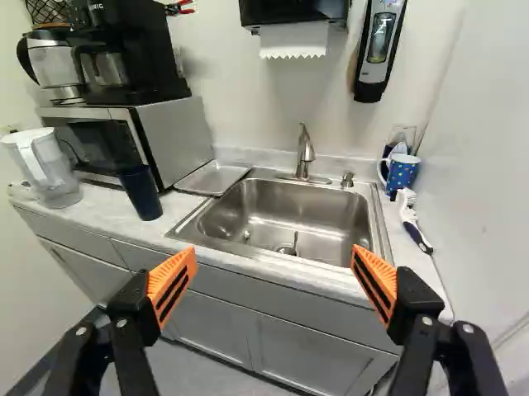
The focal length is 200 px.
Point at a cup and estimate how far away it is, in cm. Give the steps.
Location: (140, 194)
Endpoints: (131, 165), (151, 219)
Apparent size = √((151 − 131)² + (219 − 165)²) = 58 px
Actual size ≈ 17.9 cm
Distance = focal length × actual size ÷ apparent size = 200 × 17.9 ÷ 58 = 61.7 cm
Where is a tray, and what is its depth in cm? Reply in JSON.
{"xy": [212, 177], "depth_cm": 90.8}
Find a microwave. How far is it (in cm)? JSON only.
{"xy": [171, 137], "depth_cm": 74.5}
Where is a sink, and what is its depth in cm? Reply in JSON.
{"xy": [289, 206], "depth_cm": 90.1}
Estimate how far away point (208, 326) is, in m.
0.780
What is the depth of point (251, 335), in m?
0.698
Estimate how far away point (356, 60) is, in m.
0.686
